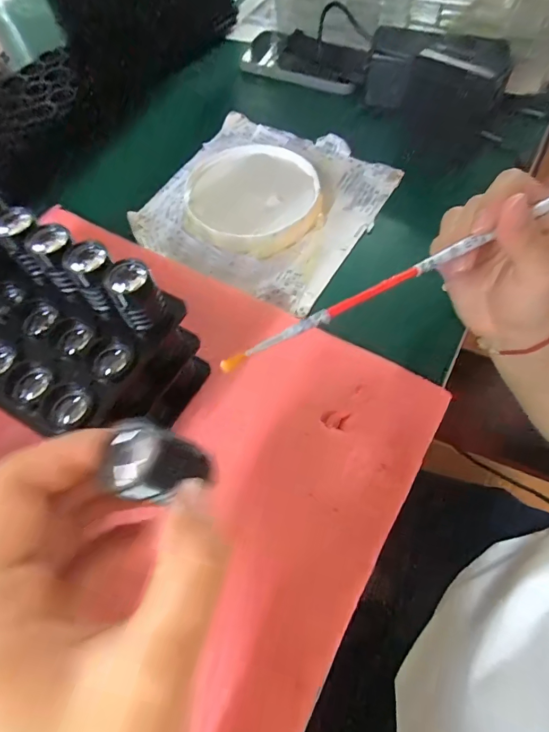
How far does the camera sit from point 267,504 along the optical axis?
0.251 m

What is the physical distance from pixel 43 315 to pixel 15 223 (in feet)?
0.159

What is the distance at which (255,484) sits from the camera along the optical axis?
0.255 metres

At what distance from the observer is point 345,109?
489 mm

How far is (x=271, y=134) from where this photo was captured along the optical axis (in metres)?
0.435

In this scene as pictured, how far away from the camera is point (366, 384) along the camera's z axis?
0.267 meters

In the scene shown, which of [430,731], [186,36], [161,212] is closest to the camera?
[430,731]

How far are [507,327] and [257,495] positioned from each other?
20.6 centimetres

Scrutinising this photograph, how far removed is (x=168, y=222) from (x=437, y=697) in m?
0.454

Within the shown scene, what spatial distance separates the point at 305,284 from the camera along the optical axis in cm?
33.6

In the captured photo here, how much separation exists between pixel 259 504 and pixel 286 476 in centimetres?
2.5

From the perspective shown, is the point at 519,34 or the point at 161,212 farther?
the point at 519,34

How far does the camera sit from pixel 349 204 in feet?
1.258

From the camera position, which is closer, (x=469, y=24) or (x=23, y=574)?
(x=23, y=574)

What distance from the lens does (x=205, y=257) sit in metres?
0.355

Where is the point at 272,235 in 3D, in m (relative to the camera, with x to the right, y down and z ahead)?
(-0.002, -0.107, 0.344)

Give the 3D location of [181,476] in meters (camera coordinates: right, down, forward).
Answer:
(-0.029, 0.035, 0.124)

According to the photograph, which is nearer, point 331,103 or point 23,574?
point 23,574

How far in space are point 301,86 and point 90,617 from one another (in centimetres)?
54.8

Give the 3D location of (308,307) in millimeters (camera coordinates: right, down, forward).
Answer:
(27, -45, 324)

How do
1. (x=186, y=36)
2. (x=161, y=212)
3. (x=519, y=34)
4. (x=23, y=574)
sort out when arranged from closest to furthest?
(x=23, y=574)
(x=161, y=212)
(x=519, y=34)
(x=186, y=36)

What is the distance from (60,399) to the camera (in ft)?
0.670

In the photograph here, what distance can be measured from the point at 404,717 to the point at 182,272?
15.97 inches
